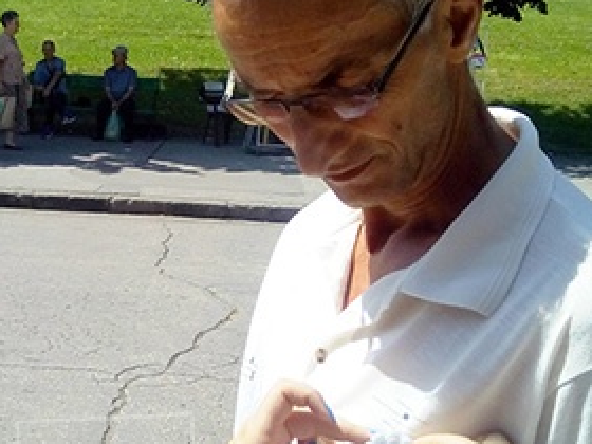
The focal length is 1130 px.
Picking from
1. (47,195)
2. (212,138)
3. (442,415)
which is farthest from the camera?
(212,138)

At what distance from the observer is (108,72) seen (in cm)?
1518

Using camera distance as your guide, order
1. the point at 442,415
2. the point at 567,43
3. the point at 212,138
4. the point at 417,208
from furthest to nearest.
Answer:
1. the point at 567,43
2. the point at 212,138
3. the point at 417,208
4. the point at 442,415

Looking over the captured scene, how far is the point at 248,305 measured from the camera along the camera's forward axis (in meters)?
7.53

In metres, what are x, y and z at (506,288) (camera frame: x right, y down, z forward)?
(0.24, 0.08, 1.33)

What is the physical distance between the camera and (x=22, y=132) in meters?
14.9

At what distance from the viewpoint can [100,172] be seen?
41.0ft

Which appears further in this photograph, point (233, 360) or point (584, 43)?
point (584, 43)

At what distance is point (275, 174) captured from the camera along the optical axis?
13.0 metres

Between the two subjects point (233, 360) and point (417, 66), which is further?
point (233, 360)

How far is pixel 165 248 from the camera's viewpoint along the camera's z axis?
30.7 ft

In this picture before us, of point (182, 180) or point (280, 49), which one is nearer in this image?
point (280, 49)

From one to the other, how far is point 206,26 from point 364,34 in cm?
2543

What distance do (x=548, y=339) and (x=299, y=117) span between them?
44 centimetres

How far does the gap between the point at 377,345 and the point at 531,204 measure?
0.25 m

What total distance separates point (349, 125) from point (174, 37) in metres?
23.8

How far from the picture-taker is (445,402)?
1.32 m

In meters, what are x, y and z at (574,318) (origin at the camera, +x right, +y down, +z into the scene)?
(0.30, 0.10, 1.28)

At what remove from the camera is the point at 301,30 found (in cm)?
139

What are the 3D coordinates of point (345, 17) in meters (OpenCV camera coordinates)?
(0.06, -0.24, 1.37)

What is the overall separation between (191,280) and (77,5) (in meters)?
24.8

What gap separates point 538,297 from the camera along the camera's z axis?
131cm

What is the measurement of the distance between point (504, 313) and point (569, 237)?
0.13 m
